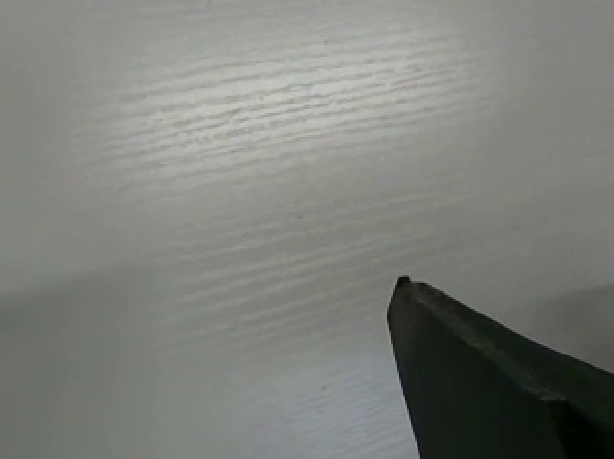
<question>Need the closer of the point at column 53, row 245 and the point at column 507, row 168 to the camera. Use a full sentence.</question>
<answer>Of the point at column 53, row 245 and the point at column 507, row 168, the one in front from the camera's view is the point at column 53, row 245.</answer>
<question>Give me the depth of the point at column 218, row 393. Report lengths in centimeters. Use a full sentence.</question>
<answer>The point at column 218, row 393 has a depth from the camera of 26 cm.</answer>
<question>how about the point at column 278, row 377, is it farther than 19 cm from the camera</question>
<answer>yep</answer>
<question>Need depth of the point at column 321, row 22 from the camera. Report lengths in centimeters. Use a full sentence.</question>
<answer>From the viewpoint of this photo, the point at column 321, row 22 is 27 cm away.</answer>
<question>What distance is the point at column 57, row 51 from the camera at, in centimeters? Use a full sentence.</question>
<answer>The camera sees the point at column 57, row 51 at a depth of 23 cm.</answer>
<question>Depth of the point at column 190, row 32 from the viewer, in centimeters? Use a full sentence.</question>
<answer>From the viewpoint of this photo, the point at column 190, row 32 is 25 cm away.</answer>
